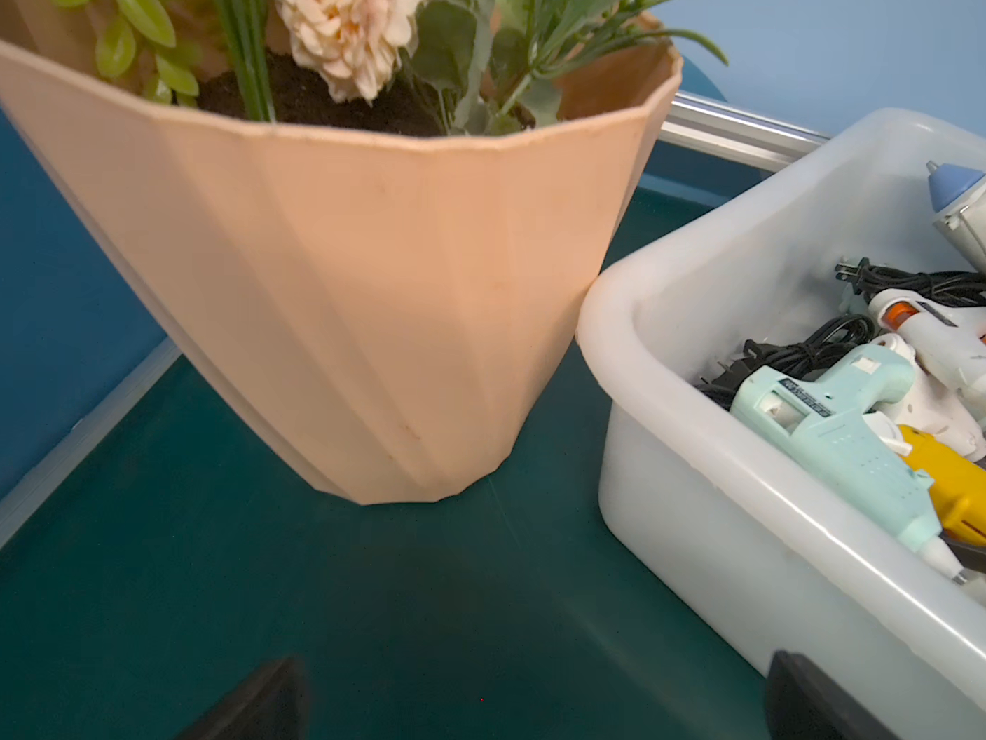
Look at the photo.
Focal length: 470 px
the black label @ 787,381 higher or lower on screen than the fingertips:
higher
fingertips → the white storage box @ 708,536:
0.103 m
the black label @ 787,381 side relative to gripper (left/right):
right
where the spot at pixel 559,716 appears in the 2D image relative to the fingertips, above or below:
below
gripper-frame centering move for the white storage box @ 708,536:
right 0.062 m / down 0.038 m
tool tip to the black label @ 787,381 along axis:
0.139 m
